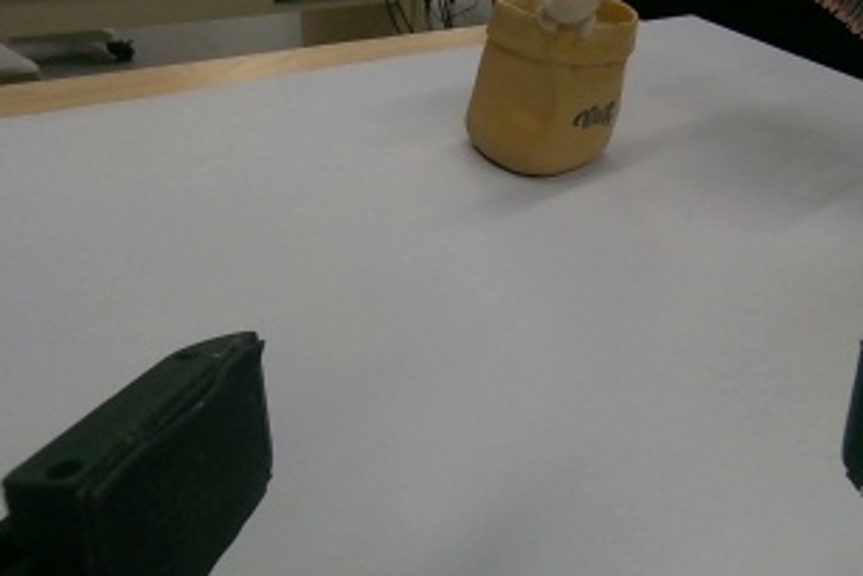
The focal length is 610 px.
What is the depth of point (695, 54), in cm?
54.1
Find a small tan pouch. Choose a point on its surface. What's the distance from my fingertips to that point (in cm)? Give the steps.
Where the fingertips would meet: at (544, 358), depth: about 11.4 cm
Small tan pouch: at (543, 108), depth: about 30.2 cm
Forward = object depth - fingertip depth = 30.2 - 11.4 = 18.8 cm
Right of the fingertips: about 1.6 cm
Down from the fingertips: about -11.1 cm
Straight-line distance = sqrt(forward^2 + right^2 + down^2) = sqrt(18.8^2 + 1.6^2 + (-11.1)^2) = 21.9 cm
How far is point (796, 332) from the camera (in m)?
0.256
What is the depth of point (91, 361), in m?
0.196
